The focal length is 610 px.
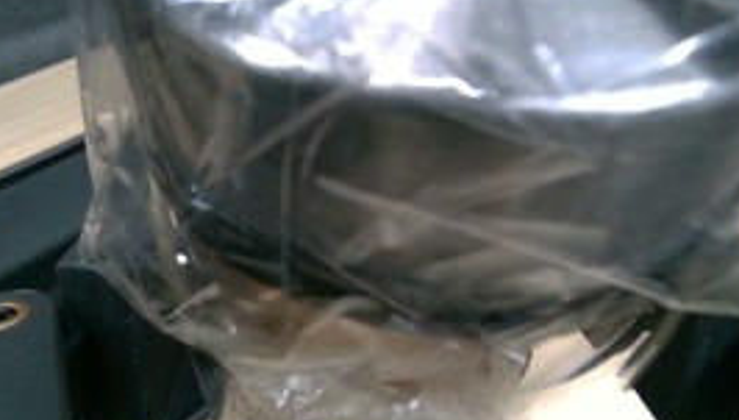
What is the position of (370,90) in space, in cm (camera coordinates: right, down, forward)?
(0.0, -1.0, 5.1)

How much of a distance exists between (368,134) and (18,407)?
1.69 inches

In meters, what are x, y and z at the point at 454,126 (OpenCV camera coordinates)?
(0.007, -0.007, 0.052)

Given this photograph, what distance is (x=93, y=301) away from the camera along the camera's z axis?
7.2cm

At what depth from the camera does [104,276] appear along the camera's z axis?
0.070 m

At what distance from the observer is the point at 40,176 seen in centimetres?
36.4

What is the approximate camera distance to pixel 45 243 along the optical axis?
1.078ft

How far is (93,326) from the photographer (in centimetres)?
7.4

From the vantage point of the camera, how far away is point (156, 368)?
79mm

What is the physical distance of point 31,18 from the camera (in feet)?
5.313

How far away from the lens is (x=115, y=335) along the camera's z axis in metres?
0.073

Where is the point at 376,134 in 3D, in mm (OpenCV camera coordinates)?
(1, -7, 53)

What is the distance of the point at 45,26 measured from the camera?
5.232 ft
